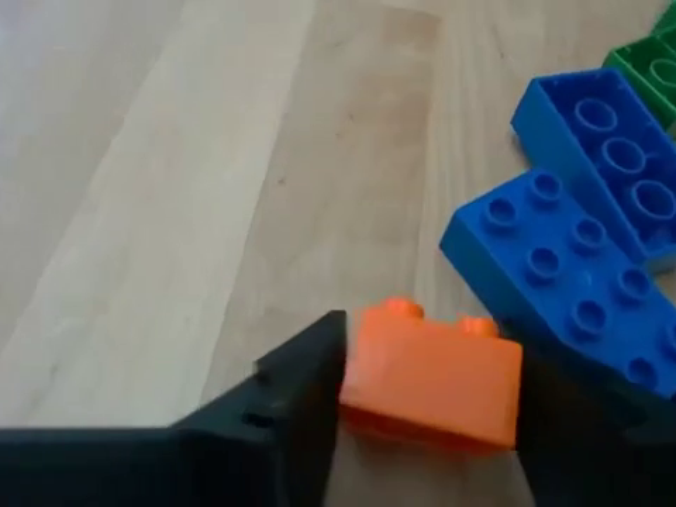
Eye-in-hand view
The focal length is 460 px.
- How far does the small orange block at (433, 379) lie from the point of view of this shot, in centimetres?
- 8.4 centimetres.
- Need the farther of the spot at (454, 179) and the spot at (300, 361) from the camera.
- The spot at (454, 179).
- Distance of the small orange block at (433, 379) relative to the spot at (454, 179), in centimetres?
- 7.5 centimetres.
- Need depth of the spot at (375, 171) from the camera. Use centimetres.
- 13.9 centimetres.
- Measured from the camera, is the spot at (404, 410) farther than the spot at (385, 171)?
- No.
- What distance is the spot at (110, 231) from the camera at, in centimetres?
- 12.6 centimetres.
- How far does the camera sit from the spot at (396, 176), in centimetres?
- 13.9 centimetres.
